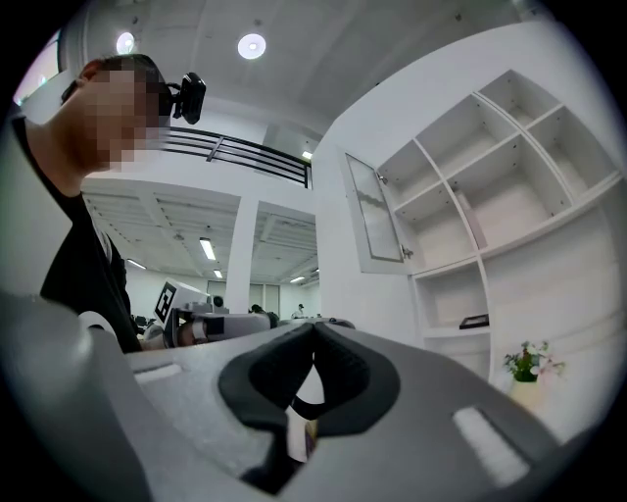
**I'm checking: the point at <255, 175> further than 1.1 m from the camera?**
Yes

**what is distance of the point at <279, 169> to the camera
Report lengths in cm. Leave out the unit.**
229

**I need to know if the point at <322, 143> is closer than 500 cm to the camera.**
Yes

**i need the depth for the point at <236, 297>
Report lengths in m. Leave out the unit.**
1.23

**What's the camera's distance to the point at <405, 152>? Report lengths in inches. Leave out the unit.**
26

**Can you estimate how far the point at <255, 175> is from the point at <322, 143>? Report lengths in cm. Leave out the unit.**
131

